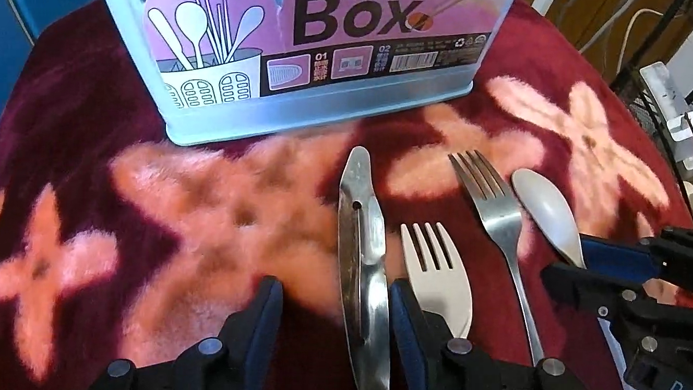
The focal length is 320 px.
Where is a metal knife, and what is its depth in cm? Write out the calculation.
Pixel: (360, 254)
Edge pixels: (347, 341), (389, 340)
Size in pixels = √((389 - 347)² + (341 - 340)²) = 42 px
True size ≈ 1.5 cm
Depth = focal length · true size / size in pixels = 320 · 1.5 / 42 = 11.4 cm
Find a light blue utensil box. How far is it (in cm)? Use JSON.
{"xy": [310, 14], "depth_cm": 10.2}
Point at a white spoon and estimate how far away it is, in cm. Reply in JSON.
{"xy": [548, 210], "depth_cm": 13.9}
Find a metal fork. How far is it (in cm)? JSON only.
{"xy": [493, 212], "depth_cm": 13.6}
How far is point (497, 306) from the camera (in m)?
0.12
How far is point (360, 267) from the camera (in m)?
0.12
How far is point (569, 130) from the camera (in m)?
0.18
